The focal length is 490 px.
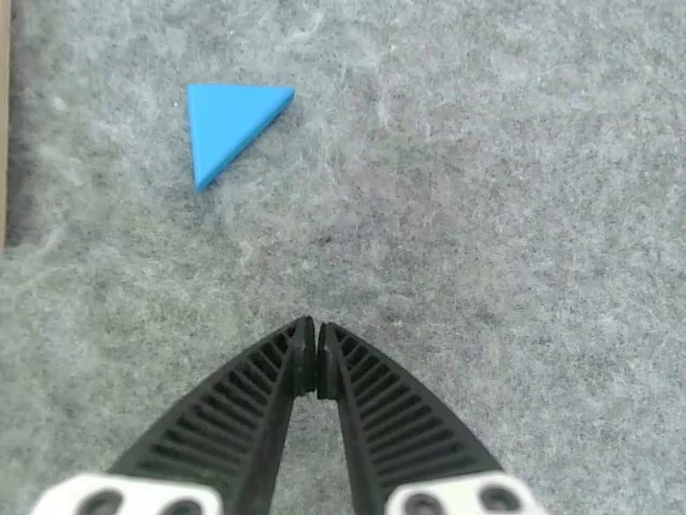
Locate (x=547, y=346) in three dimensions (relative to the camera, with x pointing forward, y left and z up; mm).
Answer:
(186, -79, -36)

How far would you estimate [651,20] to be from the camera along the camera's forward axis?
24.0 centimetres

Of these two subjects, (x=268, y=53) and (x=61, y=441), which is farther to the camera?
(x=268, y=53)

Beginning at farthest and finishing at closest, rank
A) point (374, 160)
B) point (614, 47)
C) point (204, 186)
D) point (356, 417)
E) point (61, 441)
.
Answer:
point (614, 47), point (374, 160), point (204, 186), point (61, 441), point (356, 417)

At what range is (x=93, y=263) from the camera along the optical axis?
14.7 centimetres

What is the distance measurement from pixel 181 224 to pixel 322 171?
5.2 centimetres

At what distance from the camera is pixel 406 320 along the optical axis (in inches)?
6.78

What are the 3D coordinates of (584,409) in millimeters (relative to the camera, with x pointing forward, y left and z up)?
(184, -93, -59)

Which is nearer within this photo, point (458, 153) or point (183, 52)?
point (183, 52)

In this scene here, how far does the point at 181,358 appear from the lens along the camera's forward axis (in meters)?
0.149

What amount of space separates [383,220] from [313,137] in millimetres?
39

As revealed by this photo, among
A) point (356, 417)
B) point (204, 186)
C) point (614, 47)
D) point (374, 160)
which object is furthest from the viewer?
point (614, 47)

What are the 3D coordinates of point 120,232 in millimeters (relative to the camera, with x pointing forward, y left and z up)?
(151, 68, 6)

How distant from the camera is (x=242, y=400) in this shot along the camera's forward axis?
102mm

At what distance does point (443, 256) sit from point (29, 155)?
14.0 centimetres

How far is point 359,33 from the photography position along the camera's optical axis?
0.189 m

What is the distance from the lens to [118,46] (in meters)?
0.163

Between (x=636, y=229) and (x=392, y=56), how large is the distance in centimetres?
12.7

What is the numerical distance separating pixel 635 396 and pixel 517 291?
63mm

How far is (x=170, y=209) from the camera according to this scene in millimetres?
157

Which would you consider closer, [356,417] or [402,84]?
[356,417]

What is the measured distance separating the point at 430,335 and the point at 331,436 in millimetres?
49

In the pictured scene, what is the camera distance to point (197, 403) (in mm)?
97
